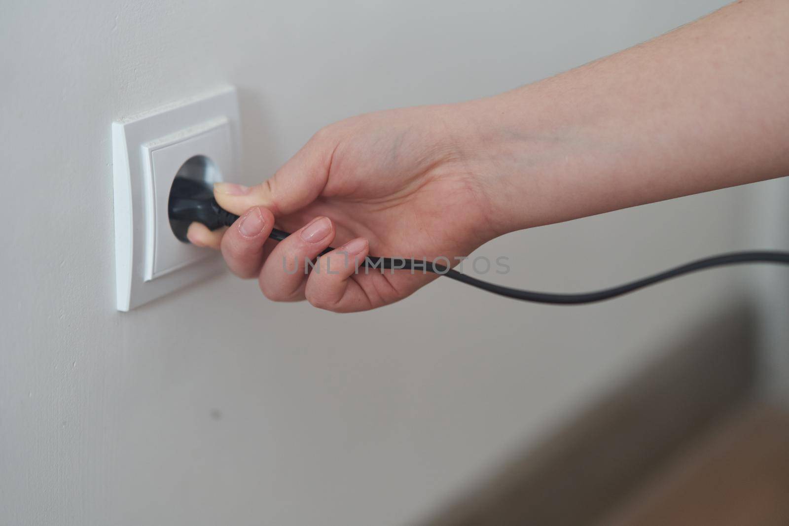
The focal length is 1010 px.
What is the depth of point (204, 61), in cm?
43.5
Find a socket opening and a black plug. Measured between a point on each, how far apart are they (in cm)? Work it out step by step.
Socket opening: at (197, 174), depth ≈ 44.9 cm
Black plug: at (195, 206), depth ≈ 43.4 cm
Difference in the image plane ≈ 1.5 cm
Depth difference = 44.9 - 43.4 = 1.5 cm
Total distance = √(difference in the image plane² + depth difference²) = √(1.5² + 1.5²) = 2.1 cm
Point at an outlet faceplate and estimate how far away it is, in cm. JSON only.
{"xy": [152, 187], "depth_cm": 41.6}
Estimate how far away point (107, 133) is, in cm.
40.3
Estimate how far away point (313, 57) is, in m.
0.484
